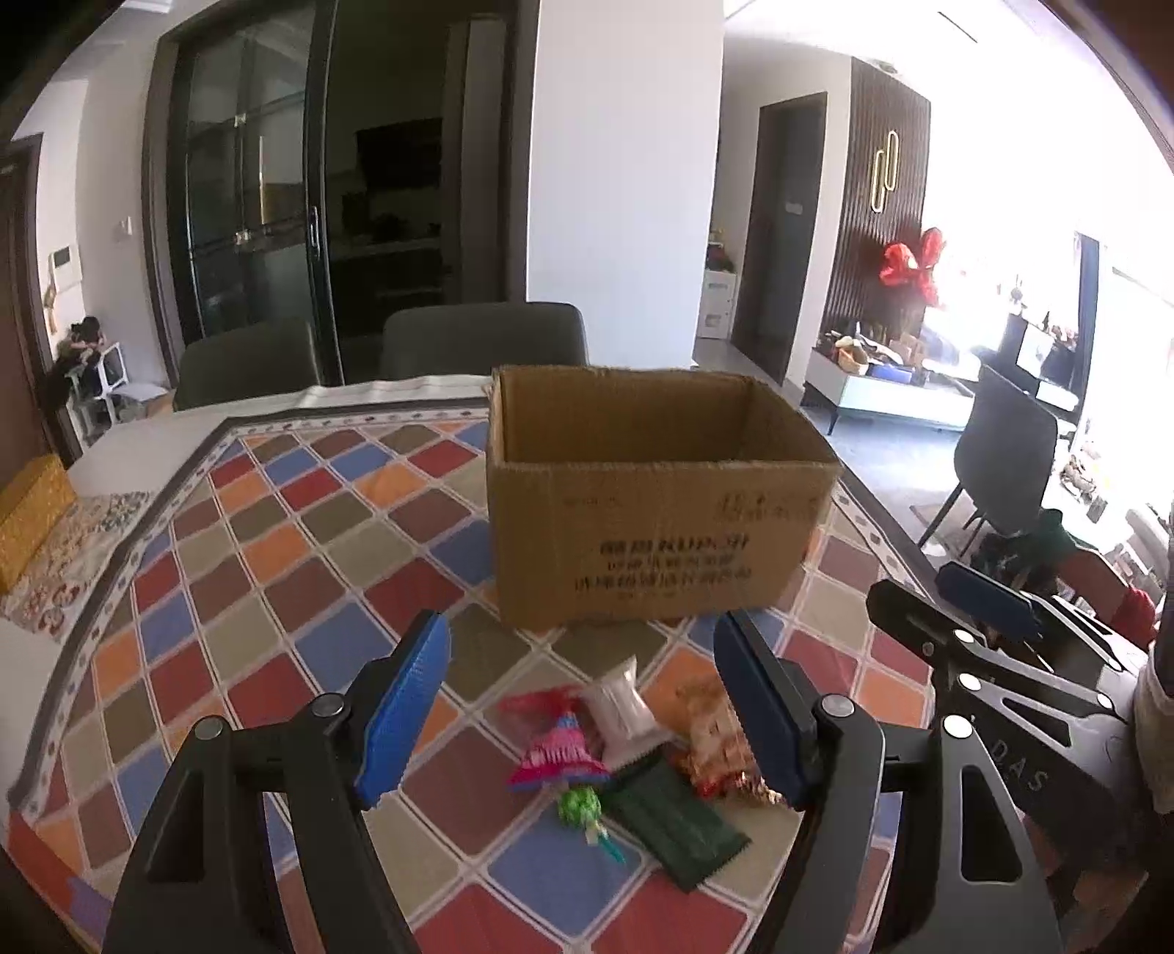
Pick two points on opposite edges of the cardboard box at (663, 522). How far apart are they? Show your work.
Physical size ≈ 20.2 cm
Edges: (663, 370), (663, 617)
Size in pixels = 617 − 370 = 247 px
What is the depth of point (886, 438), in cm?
225.7
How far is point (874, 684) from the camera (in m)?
0.288
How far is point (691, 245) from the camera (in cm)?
129.6
